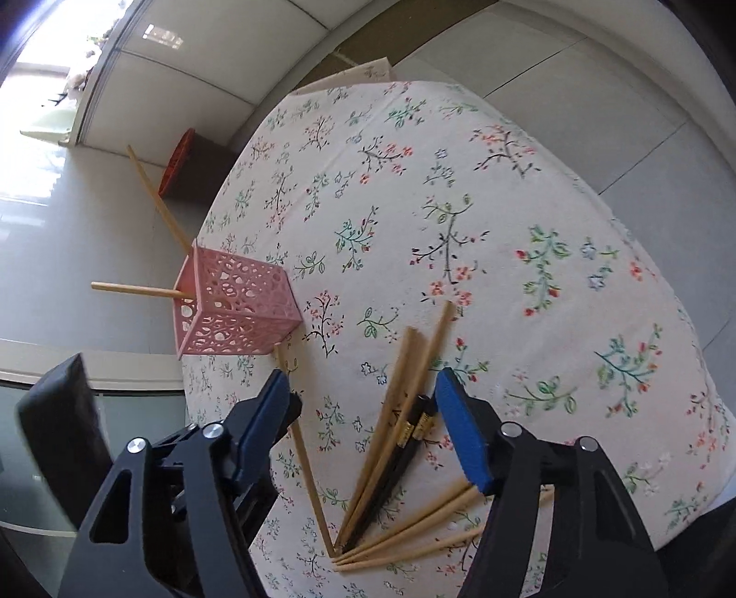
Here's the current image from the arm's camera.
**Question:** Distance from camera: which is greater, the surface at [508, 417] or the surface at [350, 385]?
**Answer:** The surface at [350, 385]

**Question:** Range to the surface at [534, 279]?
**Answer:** 144mm

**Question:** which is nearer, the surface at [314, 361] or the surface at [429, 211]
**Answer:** The surface at [429, 211]

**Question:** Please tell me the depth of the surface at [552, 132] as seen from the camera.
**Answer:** 342mm

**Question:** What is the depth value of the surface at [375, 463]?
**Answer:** 192mm

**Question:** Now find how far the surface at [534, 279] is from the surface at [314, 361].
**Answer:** 186mm

